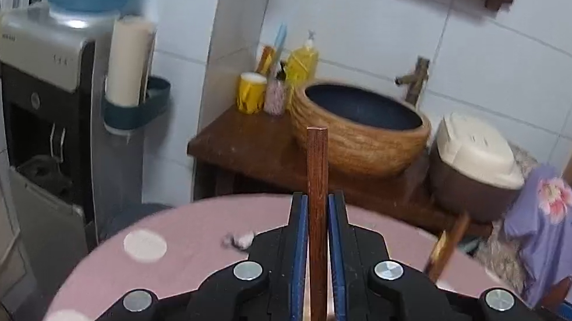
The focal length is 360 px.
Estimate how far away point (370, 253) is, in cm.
8.5
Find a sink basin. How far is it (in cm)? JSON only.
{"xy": [377, 134], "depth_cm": 79.3}
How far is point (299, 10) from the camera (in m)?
1.155
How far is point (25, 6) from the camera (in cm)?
67.3
